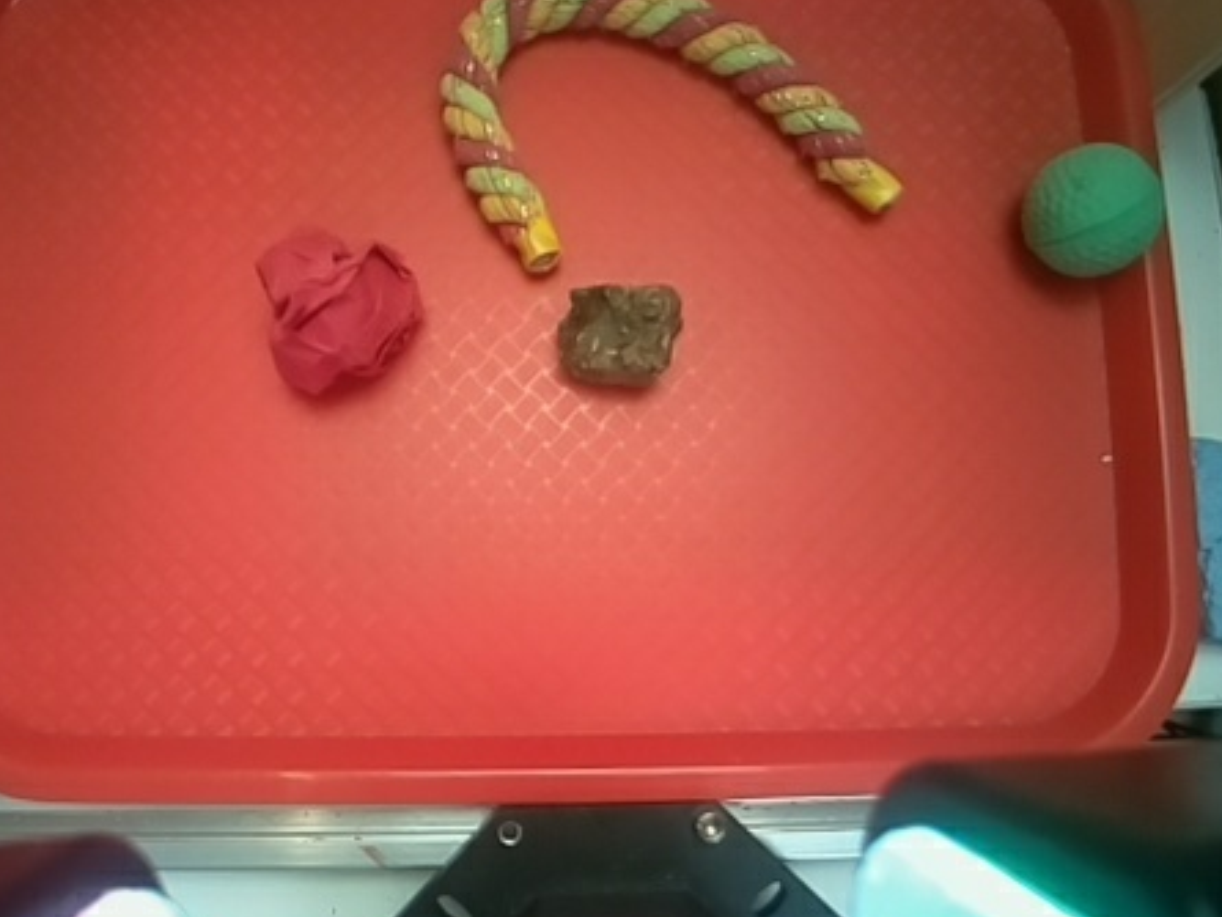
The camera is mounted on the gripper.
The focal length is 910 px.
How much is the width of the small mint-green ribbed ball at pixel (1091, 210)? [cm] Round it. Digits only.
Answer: 4
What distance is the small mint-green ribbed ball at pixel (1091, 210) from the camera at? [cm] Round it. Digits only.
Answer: 26
